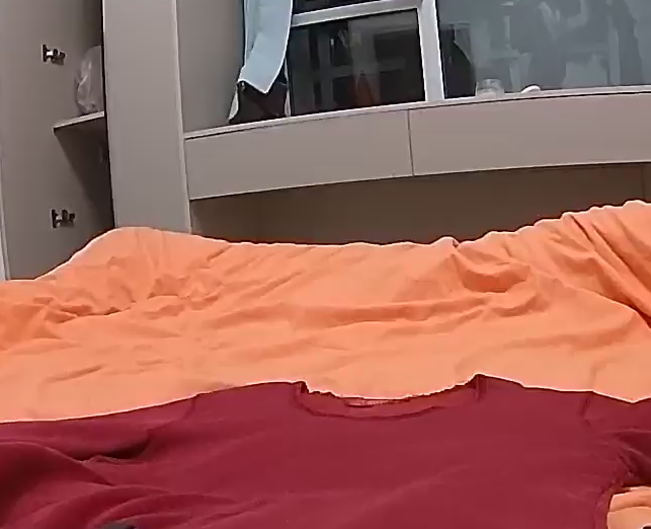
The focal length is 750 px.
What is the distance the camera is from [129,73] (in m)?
2.299

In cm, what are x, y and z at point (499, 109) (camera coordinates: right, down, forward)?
(45.9, -42.0, 195.7)

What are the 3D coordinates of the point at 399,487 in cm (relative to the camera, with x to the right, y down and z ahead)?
(4.2, 12.9, 42.1)

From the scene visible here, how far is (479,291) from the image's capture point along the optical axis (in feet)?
3.558

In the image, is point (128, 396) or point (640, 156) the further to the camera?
point (640, 156)

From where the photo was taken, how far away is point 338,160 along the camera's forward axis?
6.932ft

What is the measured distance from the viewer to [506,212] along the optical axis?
6.900 feet

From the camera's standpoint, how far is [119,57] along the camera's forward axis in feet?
7.561

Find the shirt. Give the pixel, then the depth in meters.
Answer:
[360,510], 0.374 meters

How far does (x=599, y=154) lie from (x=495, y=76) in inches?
38.76

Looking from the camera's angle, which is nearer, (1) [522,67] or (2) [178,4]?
(2) [178,4]

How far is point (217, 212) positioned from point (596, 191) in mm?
1143

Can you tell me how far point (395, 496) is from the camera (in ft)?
1.318

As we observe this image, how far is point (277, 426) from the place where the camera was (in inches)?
24.71

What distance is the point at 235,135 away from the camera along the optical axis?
7.236 ft

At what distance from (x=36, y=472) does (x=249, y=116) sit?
2073mm

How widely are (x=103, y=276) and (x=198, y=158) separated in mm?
871

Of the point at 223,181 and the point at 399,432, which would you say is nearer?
the point at 399,432
